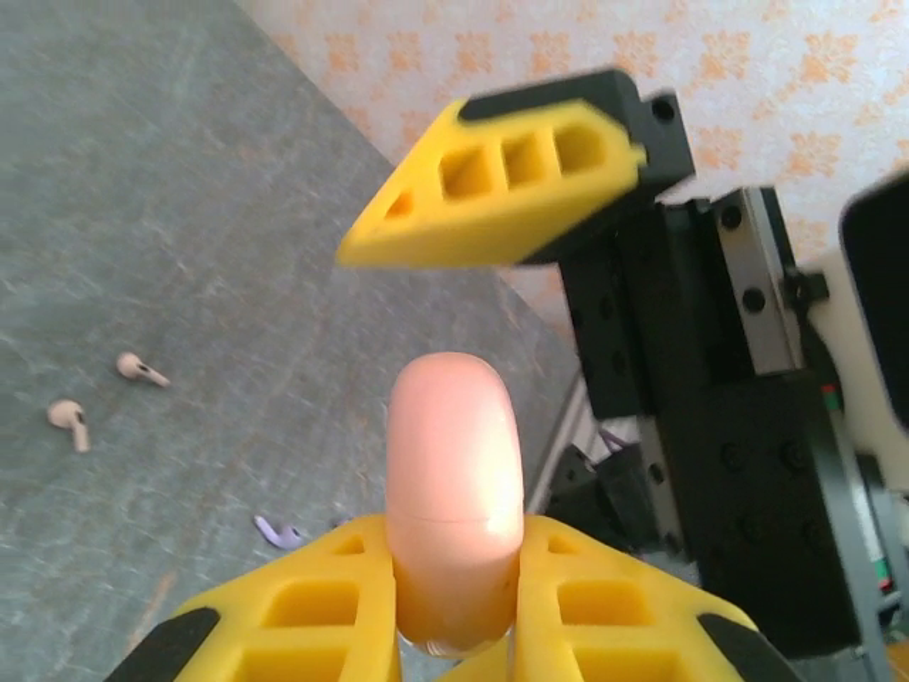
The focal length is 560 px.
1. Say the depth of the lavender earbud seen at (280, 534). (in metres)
approximately 0.378 m
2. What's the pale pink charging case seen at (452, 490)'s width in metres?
approximately 0.019 m
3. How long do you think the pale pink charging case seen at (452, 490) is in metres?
approximately 0.043 m
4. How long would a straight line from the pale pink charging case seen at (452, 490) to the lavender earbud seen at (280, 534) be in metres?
approximately 0.344 m
